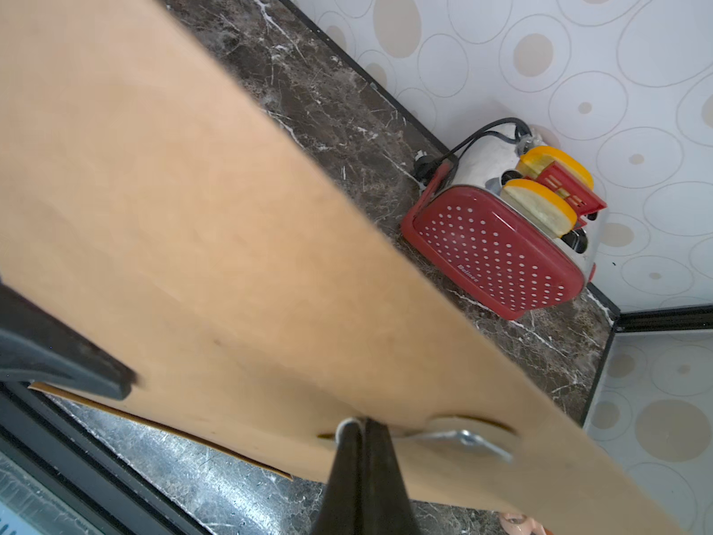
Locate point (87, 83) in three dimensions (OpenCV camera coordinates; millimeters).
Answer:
(-32, -21, 36)

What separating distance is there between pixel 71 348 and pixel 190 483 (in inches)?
16.19

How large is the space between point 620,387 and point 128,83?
0.852m

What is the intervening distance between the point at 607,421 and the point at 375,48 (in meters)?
0.849

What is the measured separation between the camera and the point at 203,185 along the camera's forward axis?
0.134ft

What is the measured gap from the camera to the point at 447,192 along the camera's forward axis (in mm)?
430

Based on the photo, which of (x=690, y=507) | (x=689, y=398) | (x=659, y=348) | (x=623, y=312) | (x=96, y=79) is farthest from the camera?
(x=623, y=312)

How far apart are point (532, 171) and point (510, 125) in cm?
8.8

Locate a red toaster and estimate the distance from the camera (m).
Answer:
(493, 260), 0.451 m

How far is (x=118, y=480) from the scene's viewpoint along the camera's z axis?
0.398 m

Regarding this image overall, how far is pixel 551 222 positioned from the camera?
387 mm

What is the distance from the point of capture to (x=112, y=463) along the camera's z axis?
15.52 inches

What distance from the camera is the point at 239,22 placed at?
58.7 centimetres

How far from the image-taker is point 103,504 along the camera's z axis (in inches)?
15.21

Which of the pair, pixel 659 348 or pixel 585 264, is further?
pixel 659 348

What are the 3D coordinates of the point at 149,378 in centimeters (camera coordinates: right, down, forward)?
(-7.8, 3.9, 11.5)

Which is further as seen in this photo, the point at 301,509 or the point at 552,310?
the point at 552,310

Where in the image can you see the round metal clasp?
(466, 437)

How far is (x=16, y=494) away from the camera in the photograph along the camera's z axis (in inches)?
14.44
